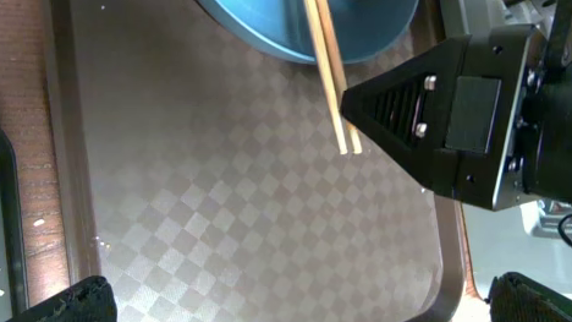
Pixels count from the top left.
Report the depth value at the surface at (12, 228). 20.2 centimeters
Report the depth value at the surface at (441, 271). 35.2 centimeters
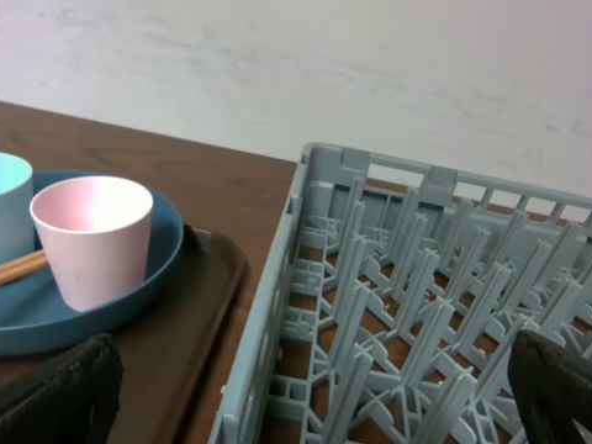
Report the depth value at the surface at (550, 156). 56.5 centimeters
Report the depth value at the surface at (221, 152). 61.3 centimeters
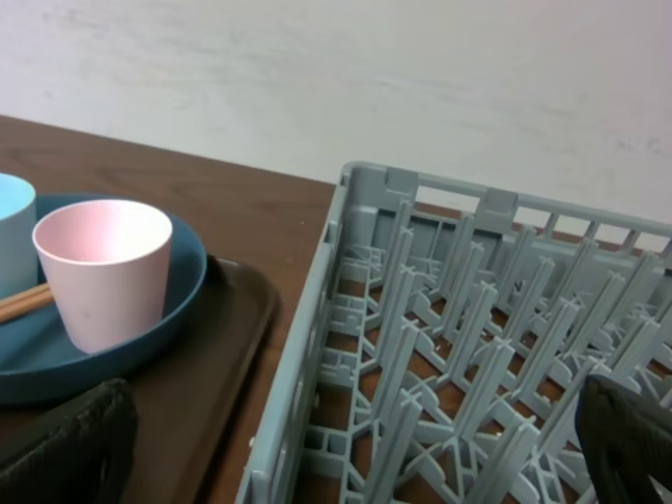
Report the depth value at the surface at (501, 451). 22.0 centimeters
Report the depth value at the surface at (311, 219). 52.6 centimeters
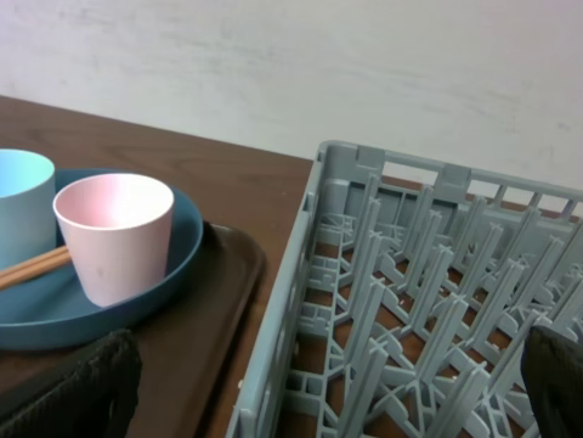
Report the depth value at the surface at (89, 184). 29.7 centimeters
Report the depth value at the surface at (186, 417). 24.4 centimeters
